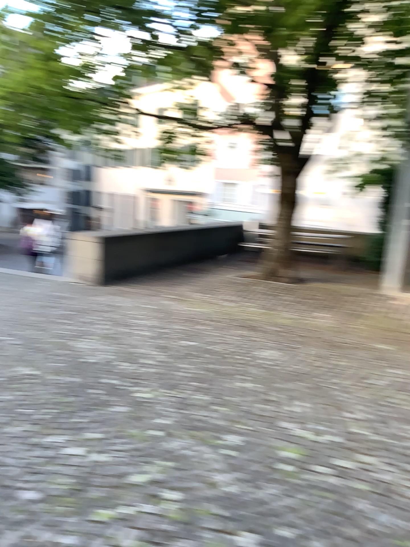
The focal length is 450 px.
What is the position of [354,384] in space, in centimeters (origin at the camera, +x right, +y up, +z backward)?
(114, -89, -344)

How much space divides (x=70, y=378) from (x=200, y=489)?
1729 millimetres

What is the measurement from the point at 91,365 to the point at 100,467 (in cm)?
161

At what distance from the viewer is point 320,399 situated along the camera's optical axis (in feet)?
10.3

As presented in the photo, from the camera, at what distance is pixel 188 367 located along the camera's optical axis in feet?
12.4

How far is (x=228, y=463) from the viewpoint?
2289 millimetres

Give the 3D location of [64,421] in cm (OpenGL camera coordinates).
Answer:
(-85, -93, -274)

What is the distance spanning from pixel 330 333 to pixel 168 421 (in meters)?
2.69

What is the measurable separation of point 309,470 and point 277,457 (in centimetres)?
18

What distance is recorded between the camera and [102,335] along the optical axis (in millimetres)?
4703

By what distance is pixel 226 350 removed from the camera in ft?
14.0

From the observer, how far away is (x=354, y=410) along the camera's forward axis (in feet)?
9.73

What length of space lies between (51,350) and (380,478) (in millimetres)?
2997

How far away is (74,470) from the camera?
2.21m

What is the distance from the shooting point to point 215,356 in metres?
4.07

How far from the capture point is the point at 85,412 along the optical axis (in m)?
2.87

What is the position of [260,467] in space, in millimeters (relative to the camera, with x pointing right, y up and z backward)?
(281, -1000, -2260)
